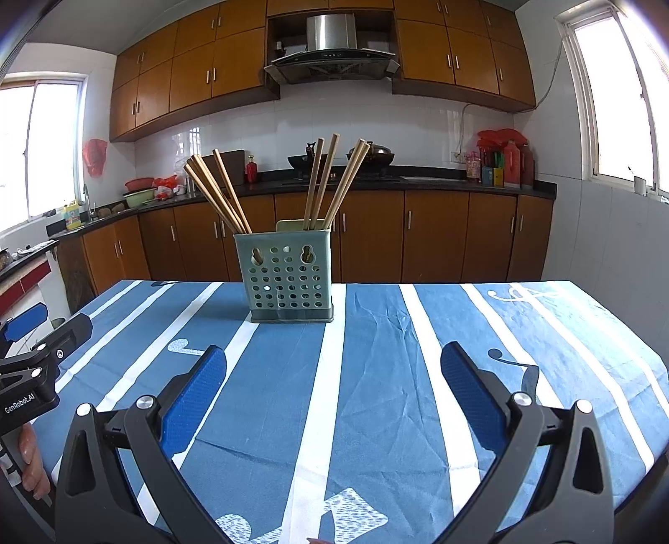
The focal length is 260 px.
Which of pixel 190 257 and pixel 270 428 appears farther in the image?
pixel 190 257

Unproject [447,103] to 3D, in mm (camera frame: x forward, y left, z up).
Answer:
(1591, -899, 1342)

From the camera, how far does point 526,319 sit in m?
0.35

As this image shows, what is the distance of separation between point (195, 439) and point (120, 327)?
1.018 ft

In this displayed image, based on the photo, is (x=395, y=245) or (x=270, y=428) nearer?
(x=270, y=428)

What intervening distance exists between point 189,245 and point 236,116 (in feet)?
3.69

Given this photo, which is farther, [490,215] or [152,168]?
[152,168]

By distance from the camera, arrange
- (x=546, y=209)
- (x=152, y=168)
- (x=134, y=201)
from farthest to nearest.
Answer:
(x=152, y=168) → (x=134, y=201) → (x=546, y=209)

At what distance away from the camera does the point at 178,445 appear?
0.06 metres

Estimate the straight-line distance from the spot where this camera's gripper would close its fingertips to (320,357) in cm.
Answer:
19.4

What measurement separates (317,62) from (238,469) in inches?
71.95

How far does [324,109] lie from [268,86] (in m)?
0.48

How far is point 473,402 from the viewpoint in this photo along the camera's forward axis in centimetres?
7.6

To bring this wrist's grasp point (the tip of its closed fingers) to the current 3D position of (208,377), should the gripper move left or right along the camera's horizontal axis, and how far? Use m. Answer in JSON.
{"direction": "left", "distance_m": 0.054}

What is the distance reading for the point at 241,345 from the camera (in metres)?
0.33

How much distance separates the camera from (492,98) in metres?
1.31

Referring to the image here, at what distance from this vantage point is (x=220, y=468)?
0.521 ft

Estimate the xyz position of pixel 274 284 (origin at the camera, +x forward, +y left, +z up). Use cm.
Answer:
(35.8, 8.5, -1.8)

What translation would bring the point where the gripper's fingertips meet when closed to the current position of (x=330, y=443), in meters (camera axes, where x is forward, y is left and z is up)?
(0.065, 0.004, -0.117)

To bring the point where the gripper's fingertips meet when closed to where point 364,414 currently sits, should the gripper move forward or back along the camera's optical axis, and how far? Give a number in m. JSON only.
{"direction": "forward", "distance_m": 0.095}

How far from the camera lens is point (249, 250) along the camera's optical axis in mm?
335

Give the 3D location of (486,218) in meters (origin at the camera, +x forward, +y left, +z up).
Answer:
(1.380, -0.947, 0.330)

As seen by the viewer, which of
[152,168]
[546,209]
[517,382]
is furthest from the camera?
[152,168]

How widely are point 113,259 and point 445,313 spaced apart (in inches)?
74.78

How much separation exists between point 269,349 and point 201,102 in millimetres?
1895

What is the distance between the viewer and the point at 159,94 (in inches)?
51.85

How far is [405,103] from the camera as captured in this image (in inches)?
64.32
